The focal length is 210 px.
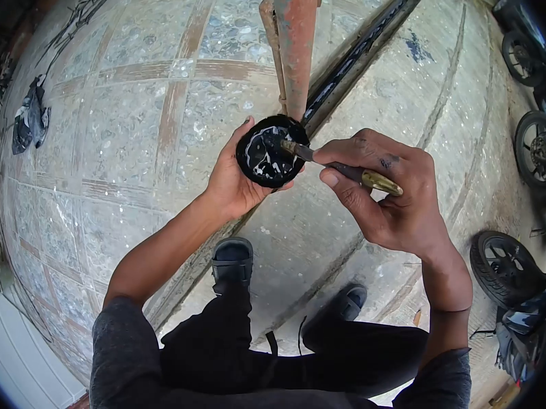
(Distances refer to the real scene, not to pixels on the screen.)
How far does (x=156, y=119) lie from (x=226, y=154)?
417 mm

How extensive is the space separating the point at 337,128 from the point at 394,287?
1.941 feet

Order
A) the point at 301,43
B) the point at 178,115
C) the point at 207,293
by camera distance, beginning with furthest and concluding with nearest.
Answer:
the point at 207,293 > the point at 178,115 > the point at 301,43

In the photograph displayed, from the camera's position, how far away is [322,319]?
653 millimetres

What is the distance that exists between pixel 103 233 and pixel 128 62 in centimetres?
58.9

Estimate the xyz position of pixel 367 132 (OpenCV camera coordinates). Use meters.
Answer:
(0.072, -0.053, 0.140)

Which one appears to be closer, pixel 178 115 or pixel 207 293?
pixel 178 115

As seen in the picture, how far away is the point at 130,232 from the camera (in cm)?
56.0

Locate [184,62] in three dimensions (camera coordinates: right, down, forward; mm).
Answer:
(-254, -416, 473)

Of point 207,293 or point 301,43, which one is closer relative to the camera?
point 301,43

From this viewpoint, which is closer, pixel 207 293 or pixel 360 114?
pixel 360 114

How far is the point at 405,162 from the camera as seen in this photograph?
115 millimetres

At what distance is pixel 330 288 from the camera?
627mm

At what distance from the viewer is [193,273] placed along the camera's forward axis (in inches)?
27.14

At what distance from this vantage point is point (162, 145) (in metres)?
0.520

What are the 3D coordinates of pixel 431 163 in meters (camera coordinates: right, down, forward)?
(0.117, -0.029, 0.119)

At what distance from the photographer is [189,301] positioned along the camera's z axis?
1.943ft

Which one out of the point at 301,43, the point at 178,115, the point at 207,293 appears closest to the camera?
the point at 301,43

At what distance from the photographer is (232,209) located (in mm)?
279

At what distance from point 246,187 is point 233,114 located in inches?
12.72

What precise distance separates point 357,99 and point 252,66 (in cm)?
32.8

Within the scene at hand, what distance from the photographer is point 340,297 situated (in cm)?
63.9

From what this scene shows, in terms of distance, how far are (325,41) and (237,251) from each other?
689 millimetres
